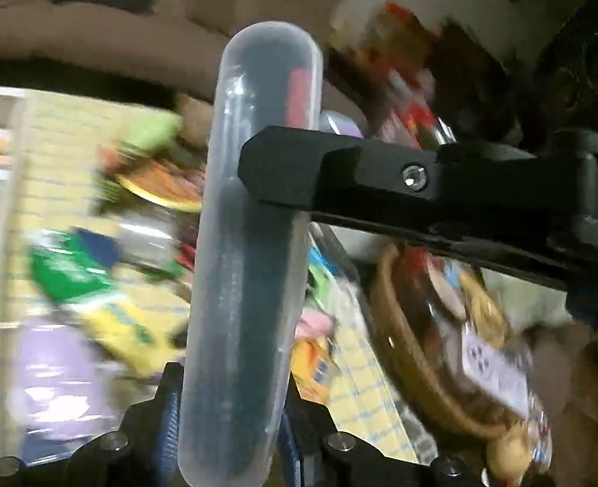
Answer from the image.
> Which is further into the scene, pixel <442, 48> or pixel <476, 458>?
Pixel <442, 48> is deeper.
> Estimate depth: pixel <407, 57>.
Estimated at 2024 millimeters.
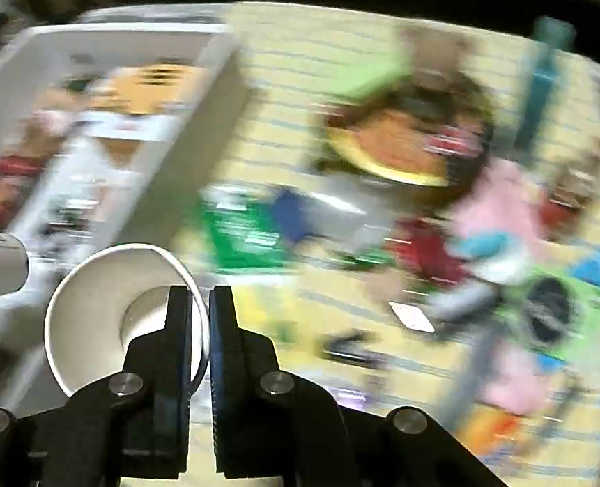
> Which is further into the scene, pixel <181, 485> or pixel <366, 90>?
Pixel <366, 90> is deeper.
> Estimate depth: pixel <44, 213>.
Estimated at 404 millimeters.
